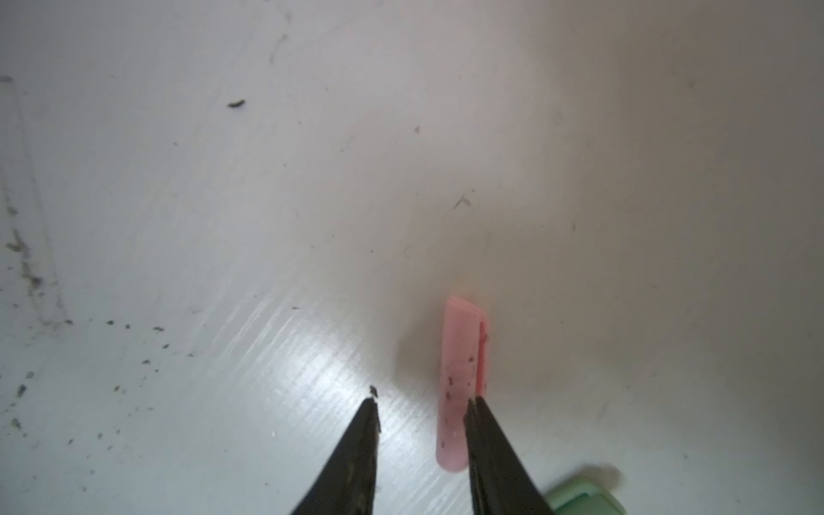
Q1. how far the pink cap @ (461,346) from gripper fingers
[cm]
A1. 2.6

